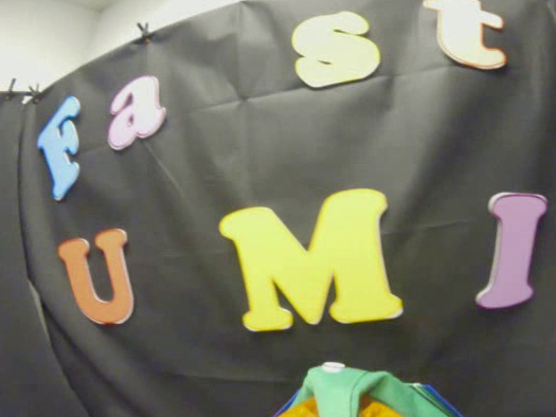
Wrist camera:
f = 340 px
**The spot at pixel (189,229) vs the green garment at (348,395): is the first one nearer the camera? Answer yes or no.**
No

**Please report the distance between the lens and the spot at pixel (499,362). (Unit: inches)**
22.8

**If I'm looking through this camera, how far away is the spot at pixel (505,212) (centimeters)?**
59.2

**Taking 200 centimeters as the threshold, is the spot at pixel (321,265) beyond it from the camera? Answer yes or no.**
No

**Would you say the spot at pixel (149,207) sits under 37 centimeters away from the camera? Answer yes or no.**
No

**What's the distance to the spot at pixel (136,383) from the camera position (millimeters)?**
865

